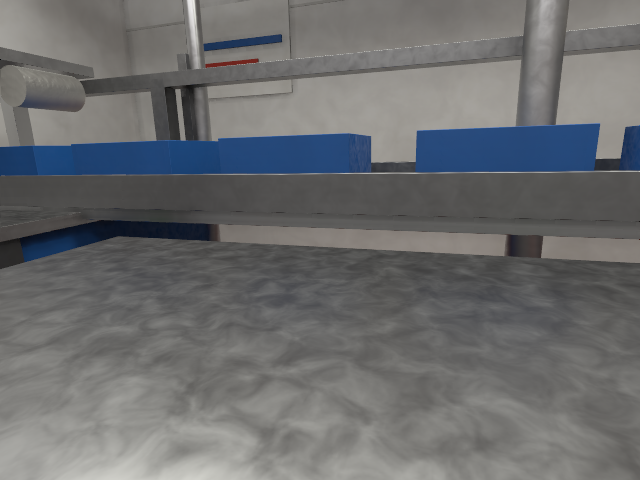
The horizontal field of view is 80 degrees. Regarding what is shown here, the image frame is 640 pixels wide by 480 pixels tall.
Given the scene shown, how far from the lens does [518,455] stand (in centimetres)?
33.7

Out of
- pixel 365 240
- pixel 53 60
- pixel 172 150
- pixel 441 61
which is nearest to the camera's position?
pixel 172 150

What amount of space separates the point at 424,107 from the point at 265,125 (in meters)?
1.659

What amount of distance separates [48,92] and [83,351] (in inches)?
82.20

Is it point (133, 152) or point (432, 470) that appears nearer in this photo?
point (432, 470)

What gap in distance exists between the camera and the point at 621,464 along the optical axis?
1.066ft

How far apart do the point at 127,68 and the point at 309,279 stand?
4.700 metres

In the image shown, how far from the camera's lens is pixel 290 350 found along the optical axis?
1.719 ft

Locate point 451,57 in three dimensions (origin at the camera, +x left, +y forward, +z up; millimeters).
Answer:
(-602, 1753, 835)

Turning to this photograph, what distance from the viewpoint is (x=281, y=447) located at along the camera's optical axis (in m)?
0.354

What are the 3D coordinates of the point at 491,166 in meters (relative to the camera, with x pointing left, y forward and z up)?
(-0.570, 1.273, 0.244)

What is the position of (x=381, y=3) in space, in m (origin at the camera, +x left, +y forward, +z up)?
(-0.567, 3.535, 2.182)

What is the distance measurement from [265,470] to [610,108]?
13.159 ft

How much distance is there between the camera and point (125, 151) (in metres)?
1.695

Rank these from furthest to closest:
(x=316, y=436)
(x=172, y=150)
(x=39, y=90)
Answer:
1. (x=39, y=90)
2. (x=172, y=150)
3. (x=316, y=436)

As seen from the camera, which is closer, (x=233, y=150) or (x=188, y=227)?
(x=233, y=150)

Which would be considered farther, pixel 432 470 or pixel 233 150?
pixel 233 150

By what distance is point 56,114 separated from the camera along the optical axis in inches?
142.97

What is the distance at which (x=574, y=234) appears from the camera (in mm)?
1059

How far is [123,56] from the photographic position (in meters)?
4.354

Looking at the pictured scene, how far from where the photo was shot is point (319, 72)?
1943 mm

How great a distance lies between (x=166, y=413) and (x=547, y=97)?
5.207 feet

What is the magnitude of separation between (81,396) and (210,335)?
0.178 m
